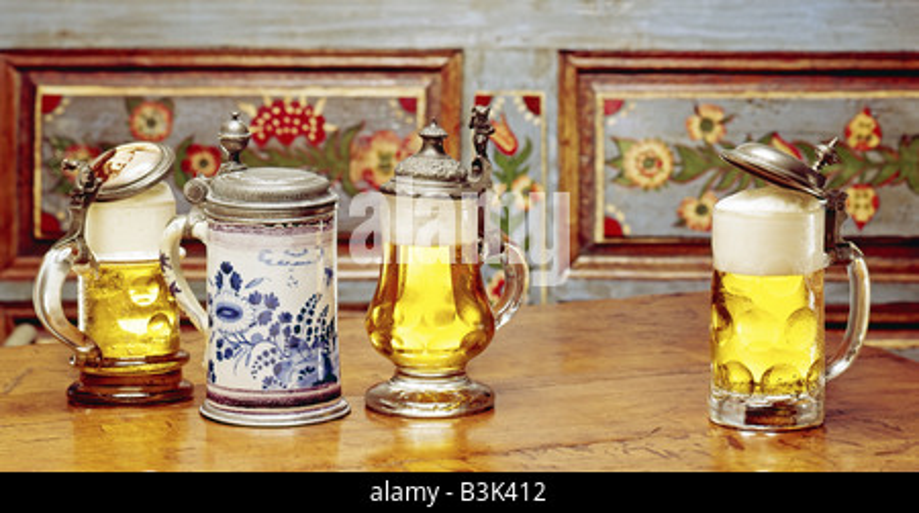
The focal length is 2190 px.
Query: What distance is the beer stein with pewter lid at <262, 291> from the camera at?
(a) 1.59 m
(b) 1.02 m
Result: a
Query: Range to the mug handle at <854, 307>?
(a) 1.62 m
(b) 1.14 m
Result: a
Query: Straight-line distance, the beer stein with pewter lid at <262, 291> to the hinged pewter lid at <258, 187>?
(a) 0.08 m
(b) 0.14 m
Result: a
